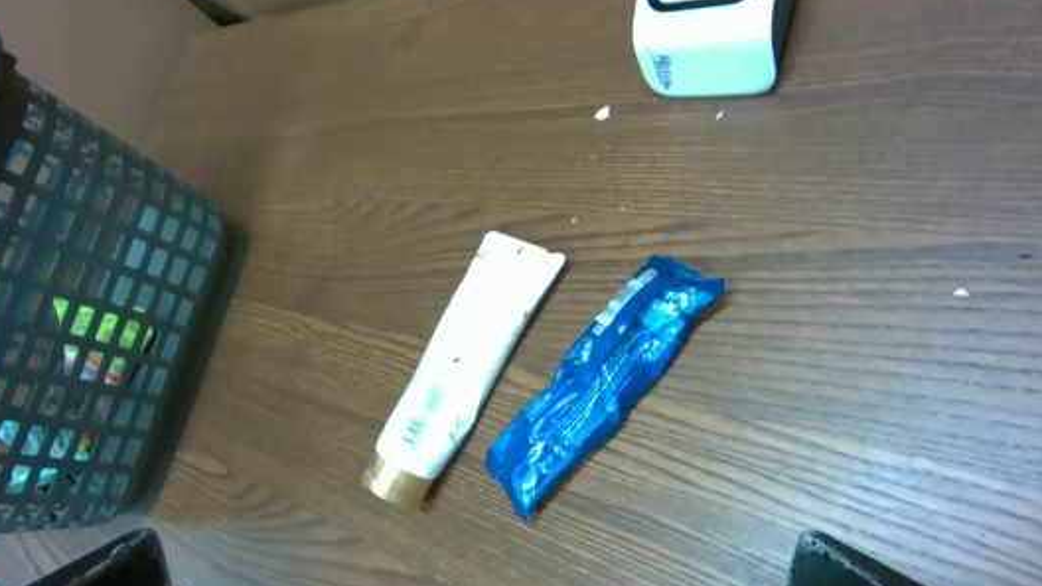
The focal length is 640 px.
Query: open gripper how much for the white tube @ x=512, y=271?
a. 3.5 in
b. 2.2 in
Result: b. 2.2 in
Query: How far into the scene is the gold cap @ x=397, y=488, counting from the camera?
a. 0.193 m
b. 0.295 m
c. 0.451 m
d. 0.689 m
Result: c. 0.451 m
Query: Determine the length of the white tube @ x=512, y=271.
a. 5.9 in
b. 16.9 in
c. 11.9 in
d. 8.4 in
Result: d. 8.4 in
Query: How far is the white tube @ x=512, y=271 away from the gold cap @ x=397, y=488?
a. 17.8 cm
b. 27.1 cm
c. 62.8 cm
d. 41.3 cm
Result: a. 17.8 cm
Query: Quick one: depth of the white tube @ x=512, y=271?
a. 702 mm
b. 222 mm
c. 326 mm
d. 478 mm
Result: d. 478 mm
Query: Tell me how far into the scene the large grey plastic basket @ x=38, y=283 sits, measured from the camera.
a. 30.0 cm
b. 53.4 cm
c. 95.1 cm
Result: b. 53.4 cm
